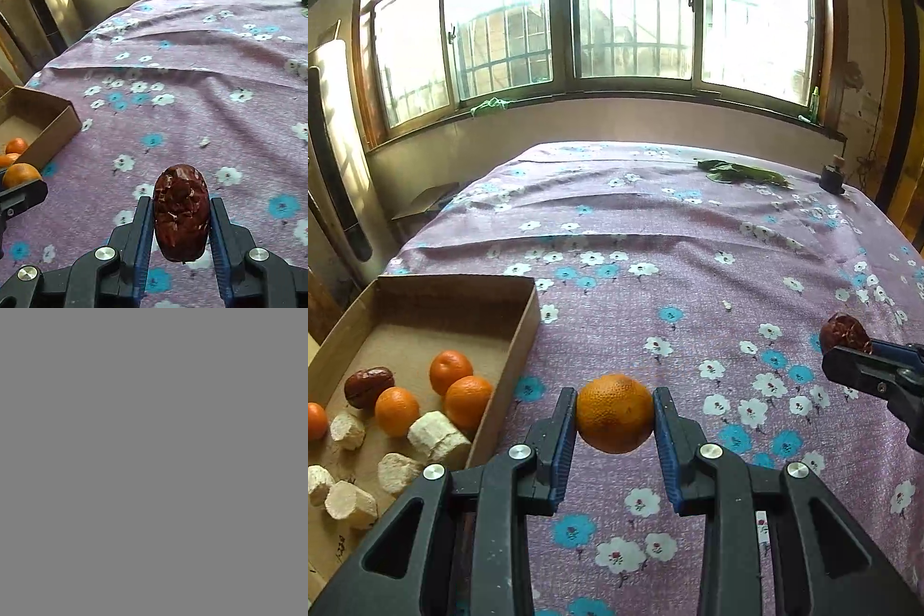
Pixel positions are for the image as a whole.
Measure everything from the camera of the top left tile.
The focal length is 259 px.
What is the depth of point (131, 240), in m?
0.085
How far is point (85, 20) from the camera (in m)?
1.968
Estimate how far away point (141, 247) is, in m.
0.083
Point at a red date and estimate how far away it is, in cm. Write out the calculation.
Location: (181, 217)
Edges: (153, 214), (209, 212)
Apparent span = √((209 − 153)² + (214 − 212)²) = 56 px
Real span ≈ 2.4 cm
Distance = focal length × real span ÷ apparent span = 259 × 2.4 ÷ 56 = 11.1 cm
